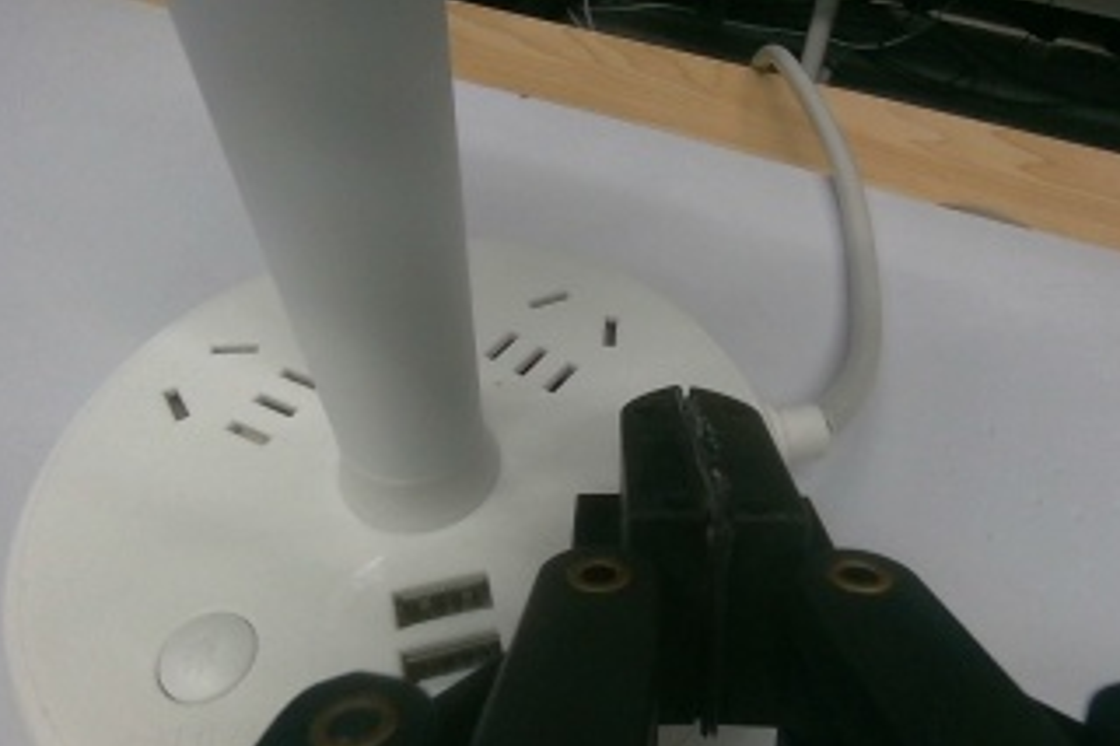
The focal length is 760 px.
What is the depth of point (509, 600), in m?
0.105
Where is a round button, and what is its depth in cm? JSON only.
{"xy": [208, 660], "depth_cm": 9.8}
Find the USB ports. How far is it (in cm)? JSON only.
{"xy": [442, 604], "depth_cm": 10.4}
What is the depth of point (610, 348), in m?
0.137
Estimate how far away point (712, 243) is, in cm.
20.7
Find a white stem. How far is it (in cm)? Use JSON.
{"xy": [341, 222], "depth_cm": 7.3}
